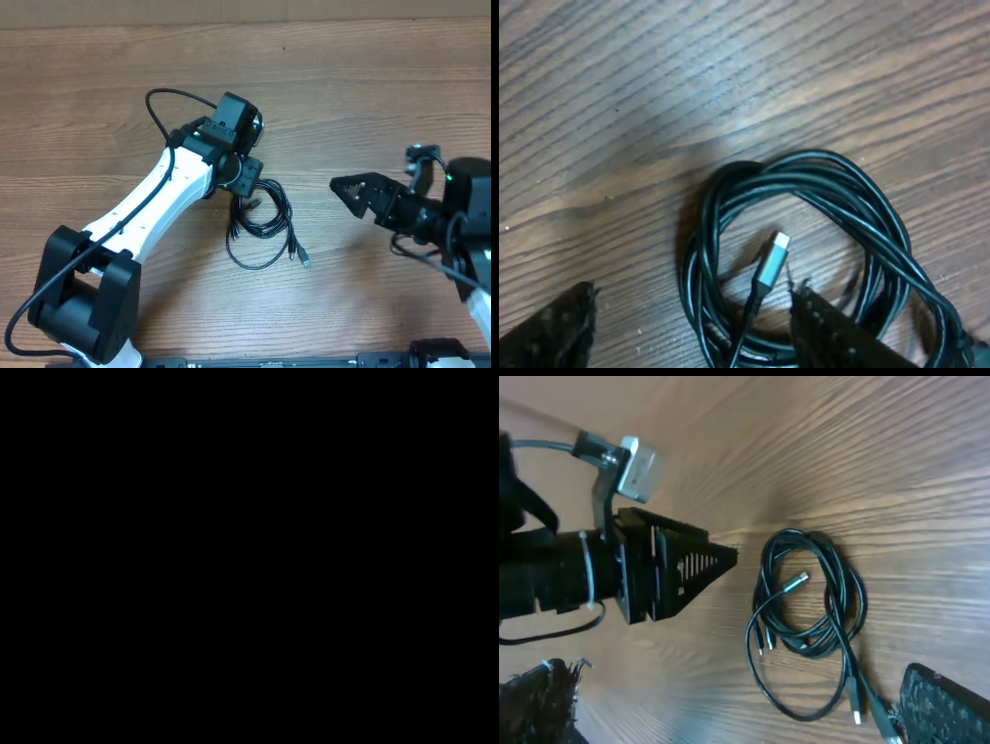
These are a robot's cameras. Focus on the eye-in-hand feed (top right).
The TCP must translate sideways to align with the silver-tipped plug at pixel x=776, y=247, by 0.040 metres to the right.
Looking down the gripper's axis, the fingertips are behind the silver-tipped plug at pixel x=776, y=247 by 0.067 metres.
